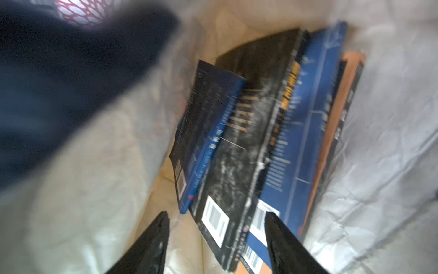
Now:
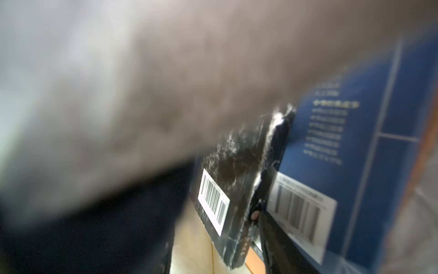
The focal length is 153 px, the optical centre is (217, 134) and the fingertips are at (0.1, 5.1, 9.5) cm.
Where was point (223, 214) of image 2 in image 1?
[223, 229]
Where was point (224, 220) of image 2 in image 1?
[224, 234]
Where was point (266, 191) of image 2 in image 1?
[252, 211]
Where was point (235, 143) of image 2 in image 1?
[234, 178]
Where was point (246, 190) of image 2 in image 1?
[241, 210]
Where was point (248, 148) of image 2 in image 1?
[243, 182]
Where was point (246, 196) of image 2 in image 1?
[241, 214]
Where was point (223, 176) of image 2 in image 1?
[224, 201]
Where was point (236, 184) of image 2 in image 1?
[234, 206]
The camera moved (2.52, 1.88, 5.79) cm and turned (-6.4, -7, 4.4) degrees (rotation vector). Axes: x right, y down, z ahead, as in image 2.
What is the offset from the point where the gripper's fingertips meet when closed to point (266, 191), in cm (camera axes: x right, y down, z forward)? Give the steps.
Same point in image 1: (252, 211)
Lens distortion: small
Without the rotation = (252, 211) rotated by (6.4, 7, -4.4) degrees = (275, 190)
Shift in x = 275 - 266 = 9 px, too small to triangulate
Depth: about 8.8 cm
Right of the camera: about 2.8 cm
Down from the camera: about 3.1 cm
From the fingertips = (right, down, depth) - fingertips = (2.8, 3.1, 8.8) - (0.1, 5.1, 9.5) = (2.7, -2.0, -0.7) cm
Between the fingers? no
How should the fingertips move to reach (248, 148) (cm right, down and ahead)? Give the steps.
Same point in image 1: (243, 182)
Lens distortion: small, but non-square pixels can throw off triangulation
Depth: about 9.4 cm
Right of the camera = (x - centre x) * depth / focal length = (248 - 217) * 9.4 / 153 = 1.9 cm
Down from the camera = (y - centre y) * depth / focal length = (148 - 134) * 9.4 / 153 = 0.9 cm
From the fingertips = (right, down, depth) - fingertips = (1.9, 0.9, 9.4) - (0.1, 5.1, 9.5) = (1.8, -4.2, -0.1) cm
Between the fingers? no
